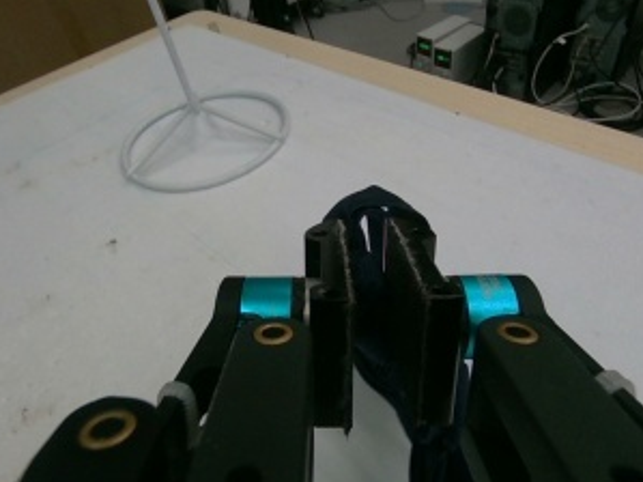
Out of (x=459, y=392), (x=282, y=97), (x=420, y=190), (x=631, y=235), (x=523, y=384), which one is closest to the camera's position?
(x=523, y=384)

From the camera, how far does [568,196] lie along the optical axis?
274mm

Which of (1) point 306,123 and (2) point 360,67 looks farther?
(2) point 360,67

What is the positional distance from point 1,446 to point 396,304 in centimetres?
21.5

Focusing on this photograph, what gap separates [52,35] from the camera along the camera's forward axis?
1.640 m

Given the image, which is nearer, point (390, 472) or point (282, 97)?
point (390, 472)

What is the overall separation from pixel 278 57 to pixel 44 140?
231mm

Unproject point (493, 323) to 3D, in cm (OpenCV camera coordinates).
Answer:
(2.6, 1.3, 7.1)

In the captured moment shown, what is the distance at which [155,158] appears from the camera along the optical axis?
1.201 ft

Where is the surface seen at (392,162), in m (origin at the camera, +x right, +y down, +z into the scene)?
(0.048, -0.054, 0.320)

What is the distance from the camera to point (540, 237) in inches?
10.06

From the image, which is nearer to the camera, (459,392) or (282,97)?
(459,392)

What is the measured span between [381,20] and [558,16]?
3.243ft

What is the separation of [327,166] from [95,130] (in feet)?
0.751

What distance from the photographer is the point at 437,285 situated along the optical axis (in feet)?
0.269

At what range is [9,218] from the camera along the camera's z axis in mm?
338

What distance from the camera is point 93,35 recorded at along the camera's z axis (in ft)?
5.668

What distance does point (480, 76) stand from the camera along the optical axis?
4.934 feet

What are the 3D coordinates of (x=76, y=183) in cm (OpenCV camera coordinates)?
(-18.9, -4.4, 35.7)

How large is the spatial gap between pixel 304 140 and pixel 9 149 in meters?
0.271

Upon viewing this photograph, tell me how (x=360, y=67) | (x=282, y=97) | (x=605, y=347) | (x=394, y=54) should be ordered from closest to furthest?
(x=605, y=347)
(x=282, y=97)
(x=360, y=67)
(x=394, y=54)

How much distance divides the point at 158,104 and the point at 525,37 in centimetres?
126.6

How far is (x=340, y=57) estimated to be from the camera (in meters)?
0.476
